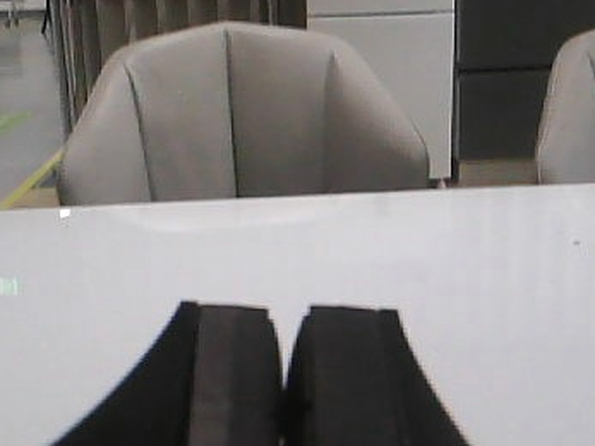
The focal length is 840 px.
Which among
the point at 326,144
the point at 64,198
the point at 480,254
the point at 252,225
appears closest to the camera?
the point at 480,254

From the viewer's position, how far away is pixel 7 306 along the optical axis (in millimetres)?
698

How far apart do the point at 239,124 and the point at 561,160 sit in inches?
17.94

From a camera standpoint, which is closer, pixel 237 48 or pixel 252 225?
pixel 252 225

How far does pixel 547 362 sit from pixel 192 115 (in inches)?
29.61

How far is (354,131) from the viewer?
1.168m

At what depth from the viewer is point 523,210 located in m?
0.856

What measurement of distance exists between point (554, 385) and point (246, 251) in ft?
1.106

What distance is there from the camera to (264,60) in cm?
121.1

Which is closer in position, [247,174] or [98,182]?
[98,182]

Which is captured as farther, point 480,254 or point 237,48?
point 237,48

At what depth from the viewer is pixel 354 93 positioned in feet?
3.848

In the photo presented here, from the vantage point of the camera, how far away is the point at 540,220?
82.5 centimetres

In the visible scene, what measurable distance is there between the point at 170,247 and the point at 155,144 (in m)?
0.396

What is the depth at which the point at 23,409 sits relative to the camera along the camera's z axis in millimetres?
540

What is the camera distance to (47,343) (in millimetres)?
628

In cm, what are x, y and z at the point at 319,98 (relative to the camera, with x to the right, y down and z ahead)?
(3.2, -17.8, 119.4)

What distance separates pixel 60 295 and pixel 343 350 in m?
0.644

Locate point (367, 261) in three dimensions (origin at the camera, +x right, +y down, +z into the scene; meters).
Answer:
(0.062, 0.034, 0.744)

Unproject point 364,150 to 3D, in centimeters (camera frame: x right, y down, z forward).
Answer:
(9.3, -10.1, 116.2)

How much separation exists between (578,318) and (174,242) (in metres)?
0.384

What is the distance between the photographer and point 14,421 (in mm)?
527

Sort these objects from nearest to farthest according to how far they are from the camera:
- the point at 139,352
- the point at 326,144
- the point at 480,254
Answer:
the point at 139,352
the point at 480,254
the point at 326,144
